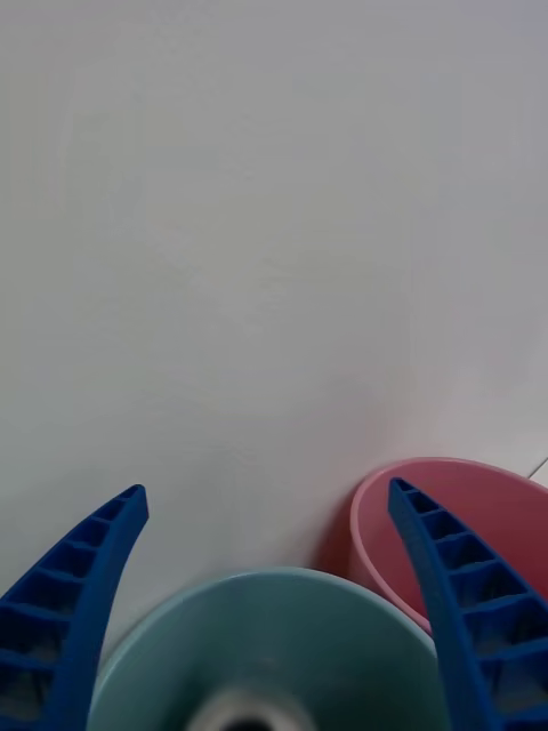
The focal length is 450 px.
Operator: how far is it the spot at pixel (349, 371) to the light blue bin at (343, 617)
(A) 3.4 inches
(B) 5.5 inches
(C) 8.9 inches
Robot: (B) 5.5 inches
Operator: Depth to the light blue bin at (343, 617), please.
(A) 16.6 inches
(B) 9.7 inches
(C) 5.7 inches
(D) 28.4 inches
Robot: (B) 9.7 inches
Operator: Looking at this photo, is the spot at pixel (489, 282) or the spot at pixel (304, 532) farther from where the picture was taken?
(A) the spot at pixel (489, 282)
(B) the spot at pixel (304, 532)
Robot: (A) the spot at pixel (489, 282)
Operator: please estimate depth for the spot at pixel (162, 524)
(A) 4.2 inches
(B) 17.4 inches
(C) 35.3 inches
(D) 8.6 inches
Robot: (D) 8.6 inches
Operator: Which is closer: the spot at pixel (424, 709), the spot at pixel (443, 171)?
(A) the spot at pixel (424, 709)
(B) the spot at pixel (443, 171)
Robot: (A) the spot at pixel (424, 709)
